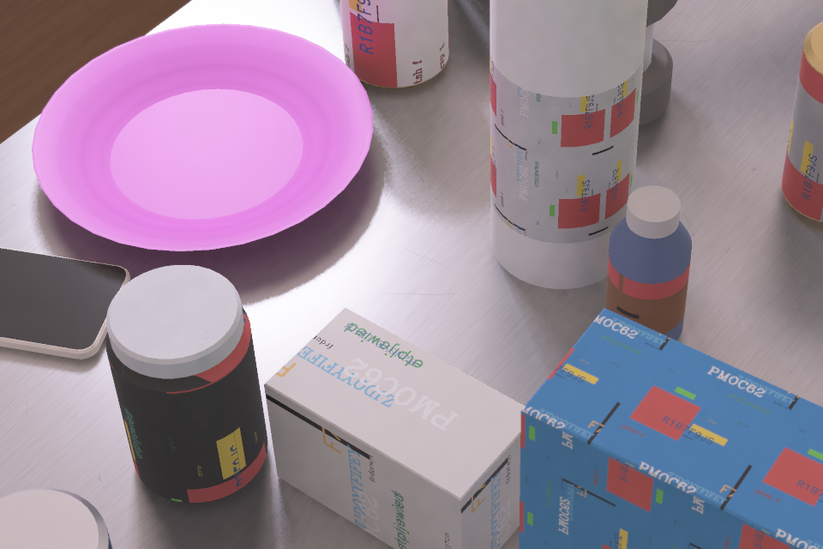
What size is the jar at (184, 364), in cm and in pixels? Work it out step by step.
Actual size ≈ 13.5 cm
Endpoints: (162, 267), (215, 499)
Size in the image = √((215 - 162)² + (499 - 267)²) = 238 px
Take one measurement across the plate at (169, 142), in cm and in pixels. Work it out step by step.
Actual size ≈ 22.5 cm
Endpoints: (34, 164), (371, 110)
Size in the image = √((371 - 34)² + (164 - 110)²) = 341 px
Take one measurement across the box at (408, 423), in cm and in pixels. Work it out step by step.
Actual size ≈ 10.5 cm
Endpoints: (354, 523), (443, 361)
Size in the image = √((443 - 354)² + (523 - 361)²) = 185 px
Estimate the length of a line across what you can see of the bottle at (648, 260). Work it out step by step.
Actual size ≈ 4.6 cm
Endpoints: (608, 256), (689, 265)
Size in the image = √((689 - 608)² + (265 - 256)²) = 81 px
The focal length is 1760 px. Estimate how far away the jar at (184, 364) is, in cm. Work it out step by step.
Depth = focal length · actual size / size in the image = 1760 · 13.5 / 238 = 99.8 cm
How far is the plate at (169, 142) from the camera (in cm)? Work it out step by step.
Depth = focal length · actual size / size in the image = 1760 · 22.5 / 341 = 116.1 cm
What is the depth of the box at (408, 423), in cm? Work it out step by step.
Depth = focal length · actual size / size in the image = 1760 · 10.5 / 185 = 99.9 cm
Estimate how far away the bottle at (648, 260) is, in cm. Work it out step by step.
Depth = focal length · actual size / size in the image = 1760 · 4.6 / 81 = 100.0 cm
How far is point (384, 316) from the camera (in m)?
1.081
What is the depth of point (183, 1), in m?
2.670
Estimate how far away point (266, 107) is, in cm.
121.4
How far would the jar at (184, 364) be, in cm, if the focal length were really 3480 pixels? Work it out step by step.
Depth = focal length · actual size / size in the image = 3480 · 13.5 / 238 = 197.4 cm
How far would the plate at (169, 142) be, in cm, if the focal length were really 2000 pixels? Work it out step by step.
Depth = focal length · actual size / size in the image = 2000 · 22.5 / 341 = 132.0 cm
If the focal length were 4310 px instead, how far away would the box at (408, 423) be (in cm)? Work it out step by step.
Depth = focal length · actual size / size in the image = 4310 · 10.5 / 185 = 244.6 cm
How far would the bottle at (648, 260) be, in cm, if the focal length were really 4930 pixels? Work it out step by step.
Depth = focal length · actual size / size in the image = 4930 · 4.6 / 81 = 280.0 cm
